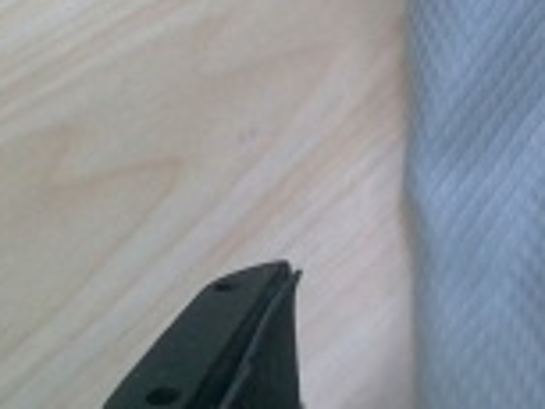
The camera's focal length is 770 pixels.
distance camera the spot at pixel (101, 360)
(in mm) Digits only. 141
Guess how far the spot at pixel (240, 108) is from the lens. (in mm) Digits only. 164
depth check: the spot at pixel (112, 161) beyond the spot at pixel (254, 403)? Yes
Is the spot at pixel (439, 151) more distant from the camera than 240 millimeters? No
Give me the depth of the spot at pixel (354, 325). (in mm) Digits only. 139
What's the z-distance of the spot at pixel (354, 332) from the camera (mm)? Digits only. 139
